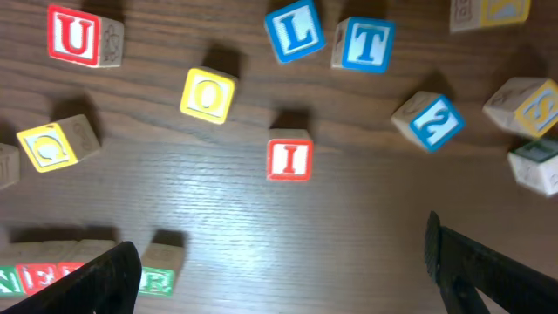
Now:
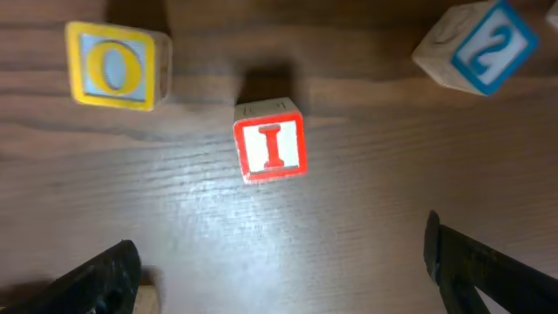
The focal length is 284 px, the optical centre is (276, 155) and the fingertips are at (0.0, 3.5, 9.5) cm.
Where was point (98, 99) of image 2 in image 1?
[193, 112]
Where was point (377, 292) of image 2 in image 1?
[348, 290]
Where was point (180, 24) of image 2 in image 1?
[246, 74]
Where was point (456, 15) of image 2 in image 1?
[419, 97]
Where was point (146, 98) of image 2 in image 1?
[220, 116]
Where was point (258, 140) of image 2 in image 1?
[282, 153]
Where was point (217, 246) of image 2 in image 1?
[234, 226]
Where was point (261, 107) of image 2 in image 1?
[287, 133]
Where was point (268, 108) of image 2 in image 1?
[291, 134]
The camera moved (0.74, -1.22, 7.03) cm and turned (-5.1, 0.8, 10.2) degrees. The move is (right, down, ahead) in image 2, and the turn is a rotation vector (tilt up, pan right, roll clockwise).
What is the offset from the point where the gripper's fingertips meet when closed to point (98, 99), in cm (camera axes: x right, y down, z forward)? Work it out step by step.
In image 1: (193, 112)
Lens distortion: small
Corrected for the turn = (193, 112) rotated by (5.1, -0.8, -10.2) degrees = (179, 102)
Disparity in x = 179 − 98 = 81 px
Pixels from centre = 179 − 276 = -97 px
Depth = (focal length × move right − pixels from centre × move ahead) ÷ disparity = (284 × 0.74 − (-97) × 7.03) ÷ 81 = (210.16 − (-681.91)) ÷ 81 = 892.07 ÷ 81 = 11.0 cm
Right of the camera = (x − centre x) × depth ÷ focal length = (98 − 276) × 11.0 ÷ 284 = -6.9 cm
Down from the camera = (y − centre y) × depth ÷ focal length = (99 − 155) × 11.0 ÷ 284 = -2.2 cm
From the fingertips = (right, down, depth) − fingertips = (-6.9, -2.2, 11.0) − (0.0, 3.5, 9.5) = (-6.9, -5.7, 1.5) cm
Between the fingers? no
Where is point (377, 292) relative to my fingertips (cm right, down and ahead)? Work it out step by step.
In image 1: (348, 290)
Lens distortion: small
Corrected for the turn = (348, 290) rotated by (5.1, -0.8, -10.2) degrees = (361, 246)
Disparity in y = 246 − 292 = -46 px
Pixels from centre = 246 − 155 = 91 px
Depth = (focal length × move down − pixels from centre × move ahead) ÷ disparity = (284 × (-1.22) − 91 × 7.03) ÷ (-46) = (-346.48 − 639.73) ÷ (-46) = -986.21 ÷ (-46) = 21.4 cm
Right of the camera ≈ 7.8 cm
Down from the camera ≈ 10.5 cm
From the fingertips = (right, down, depth) − fingertips = (7.8, 10.5, 21.4) − (0.0, 3.5, 9.5) = (7.8, 7.0, 11.9) cm
Between the fingers? no
